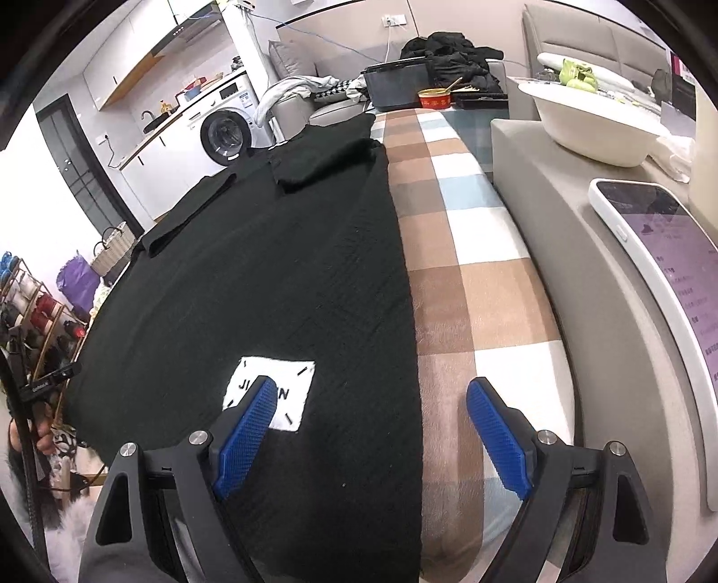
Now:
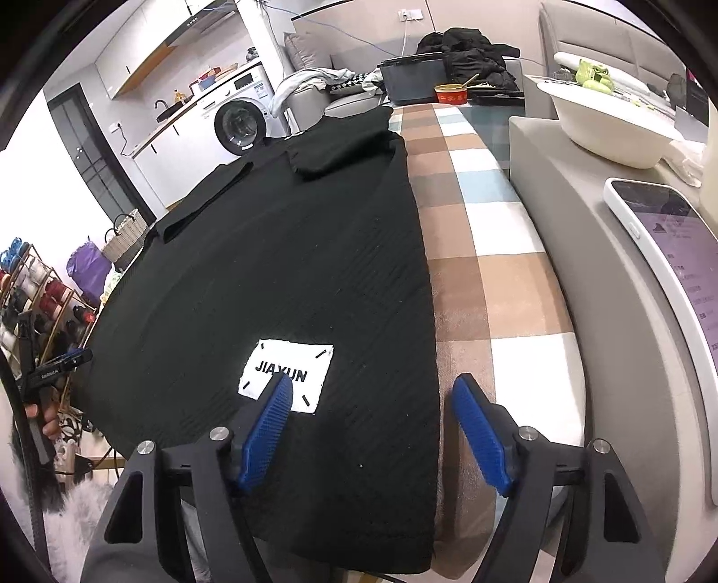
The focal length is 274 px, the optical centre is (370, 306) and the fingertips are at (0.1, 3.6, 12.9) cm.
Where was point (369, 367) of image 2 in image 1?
[350, 384]
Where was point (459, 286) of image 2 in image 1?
[441, 297]
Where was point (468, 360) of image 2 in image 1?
[451, 374]
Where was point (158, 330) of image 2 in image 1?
[146, 346]
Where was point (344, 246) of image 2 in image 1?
[325, 259]
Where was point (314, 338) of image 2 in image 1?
[296, 355]
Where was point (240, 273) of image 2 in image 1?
[223, 288]
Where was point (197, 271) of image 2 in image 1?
[182, 286]
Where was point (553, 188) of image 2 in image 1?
[537, 191]
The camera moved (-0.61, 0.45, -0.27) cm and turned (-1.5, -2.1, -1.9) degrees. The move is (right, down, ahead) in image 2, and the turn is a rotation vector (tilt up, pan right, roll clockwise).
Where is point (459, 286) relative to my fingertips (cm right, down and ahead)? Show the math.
Match in image 1: (441, 297)
Lens distortion: small
With the camera's turn undone = (441, 297) rotated by (1.5, 2.1, 1.9) degrees = (452, 292)
Disparity in x = 452 − 459 = -7 px, too small to triangulate
Estimated depth ≈ 16.9 cm
Right of the camera ≈ 5.7 cm
Down from the camera ≈ -1.3 cm
From the fingertips = (right, down, depth) − fingertips = (5.7, -1.3, 16.9) − (0.1, 3.6, 12.9) = (5.6, -4.9, 4.0) cm
Between the fingers? no
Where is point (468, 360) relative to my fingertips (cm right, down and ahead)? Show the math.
Match in image 1: (451, 374)
Lens distortion: small
With the camera's turn undone = (451, 374) rotated by (1.5, 2.1, 1.9) degrees = (459, 370)
Disparity in y = 370 − 360 = 10 px
Pixels from centre = 370 − 306 = 64 px
Depth = (focal length × move down − pixels from centre × move ahead) ÷ disparity = (274 × 0.45 − 64 × (-0.27)) ÷ 10 = (123.3 − (-17.28)) ÷ 10 = 140.58 ÷ 10 = 14.1 cm
Right of the camera ≈ 5.4 cm
Down from the camera ≈ 3.0 cm
From the fingertips = (right, down, depth) − fingertips = (5.4, 3.0, 14.1) − (0.1, 3.6, 12.9) = (5.3, -0.6, 1.2) cm
Between the fingers? no
